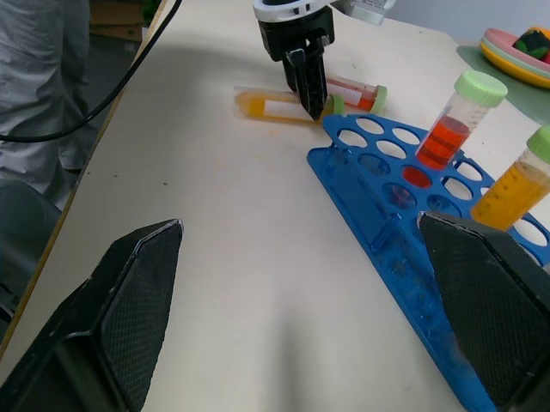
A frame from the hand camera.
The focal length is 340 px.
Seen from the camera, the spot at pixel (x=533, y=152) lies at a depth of 209 mm.
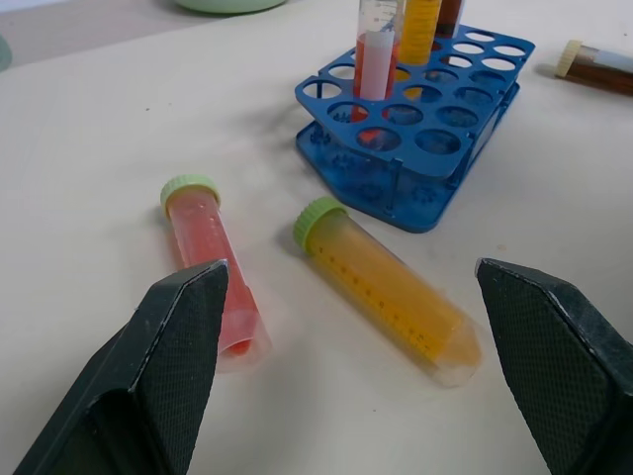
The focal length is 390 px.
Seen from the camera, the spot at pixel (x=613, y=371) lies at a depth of 58 mm.
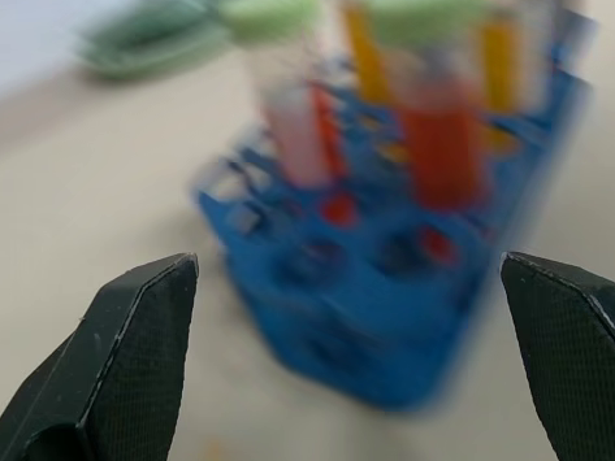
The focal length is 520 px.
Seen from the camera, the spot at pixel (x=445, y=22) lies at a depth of 146 mm.
